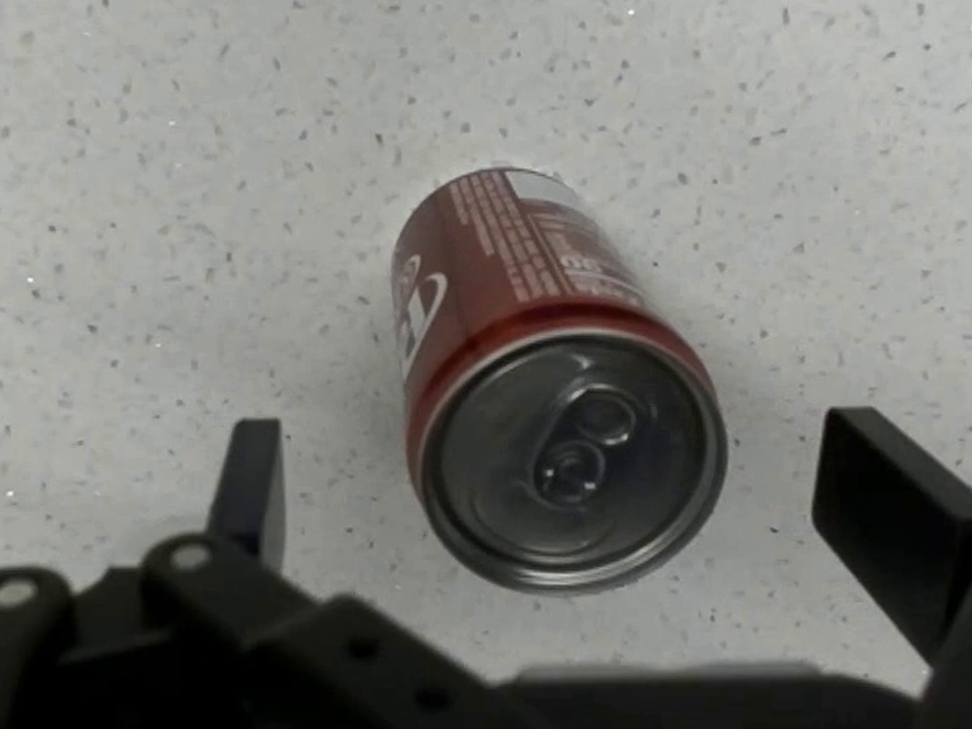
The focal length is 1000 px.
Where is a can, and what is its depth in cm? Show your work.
Location: (564, 427)
Opposite edges: (411, 480), (646, 302)
Span in the image = sqrt((646 - 411)^2 + (480 - 302)^2) = 295 px
Actual span: about 5.2 cm
Depth = focal length * actual span / span in the image = 1000 * 5.2 / 295 = 17.6 cm
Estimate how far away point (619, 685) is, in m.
0.094
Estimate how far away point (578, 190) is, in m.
0.261
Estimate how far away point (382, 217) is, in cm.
26.4
